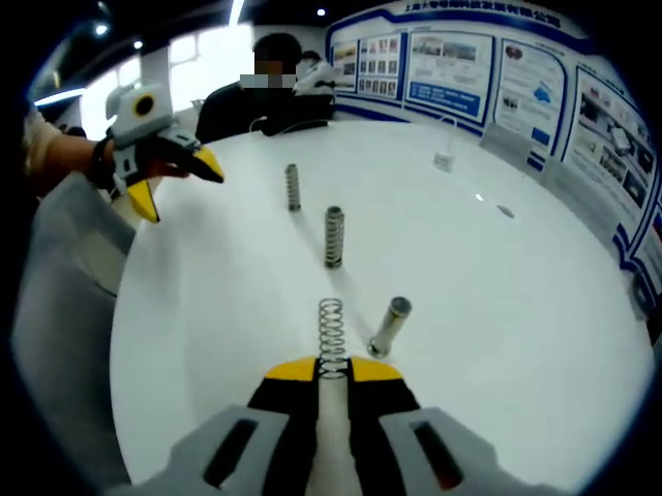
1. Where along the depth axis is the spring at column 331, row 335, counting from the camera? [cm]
Roughly 14.8 cm.
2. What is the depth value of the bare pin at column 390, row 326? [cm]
10.9 cm or so.
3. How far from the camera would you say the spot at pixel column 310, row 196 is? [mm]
284 mm.
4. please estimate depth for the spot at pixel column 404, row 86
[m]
Close to 2.044 m.
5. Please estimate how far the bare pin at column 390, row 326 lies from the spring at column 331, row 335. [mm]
About 54 mm apart.
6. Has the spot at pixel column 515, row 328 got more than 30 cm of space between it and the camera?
no
